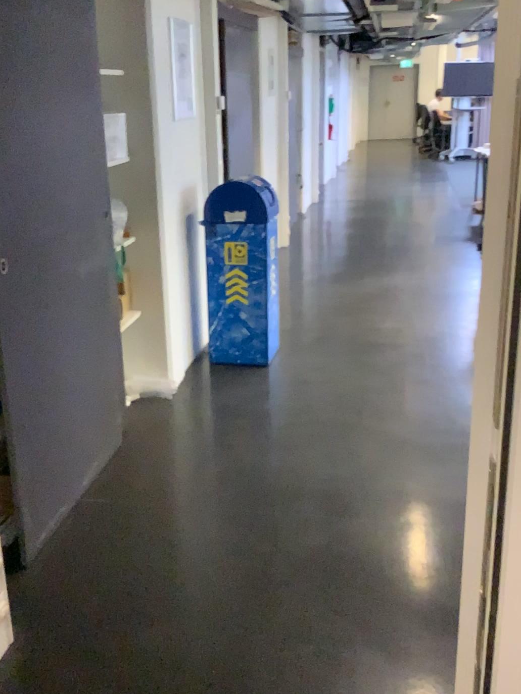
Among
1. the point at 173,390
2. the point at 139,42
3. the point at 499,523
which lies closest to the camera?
the point at 499,523

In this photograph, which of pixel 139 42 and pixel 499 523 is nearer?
pixel 499 523

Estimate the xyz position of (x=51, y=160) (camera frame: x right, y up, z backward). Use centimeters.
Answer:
(-75, 67, -287)

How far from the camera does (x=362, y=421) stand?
3.97 m

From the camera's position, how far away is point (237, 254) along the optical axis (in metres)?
4.60

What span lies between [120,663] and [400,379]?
259 cm

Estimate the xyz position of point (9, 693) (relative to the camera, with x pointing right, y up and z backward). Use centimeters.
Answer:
(-68, -94, -218)

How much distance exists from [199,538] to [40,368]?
84 cm

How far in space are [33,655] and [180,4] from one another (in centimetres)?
345

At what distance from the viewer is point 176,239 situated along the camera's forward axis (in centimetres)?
457

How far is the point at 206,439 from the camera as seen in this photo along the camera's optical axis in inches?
149

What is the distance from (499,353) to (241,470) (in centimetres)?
278

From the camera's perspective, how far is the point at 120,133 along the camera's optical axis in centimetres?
390

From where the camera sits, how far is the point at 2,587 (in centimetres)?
232

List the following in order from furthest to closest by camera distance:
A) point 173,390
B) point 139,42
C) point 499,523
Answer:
point 173,390
point 139,42
point 499,523

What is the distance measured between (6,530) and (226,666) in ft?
2.98

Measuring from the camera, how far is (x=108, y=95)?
12.4 ft

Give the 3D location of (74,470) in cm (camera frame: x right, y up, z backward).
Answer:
(-73, -49, -317)

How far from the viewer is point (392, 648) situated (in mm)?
2364

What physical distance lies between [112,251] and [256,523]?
1481mm

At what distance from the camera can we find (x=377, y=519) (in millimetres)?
3059
